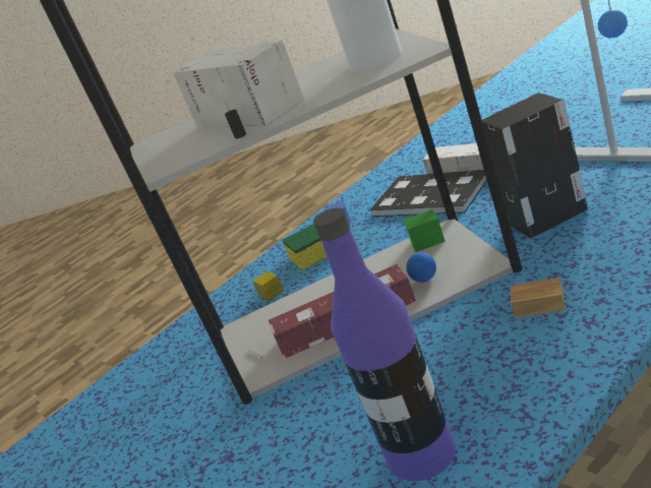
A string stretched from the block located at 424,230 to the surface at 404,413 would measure 18.2 inches.
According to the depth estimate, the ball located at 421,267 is 43.0 inches from the camera.
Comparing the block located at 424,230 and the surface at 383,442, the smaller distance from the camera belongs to the surface at 383,442.
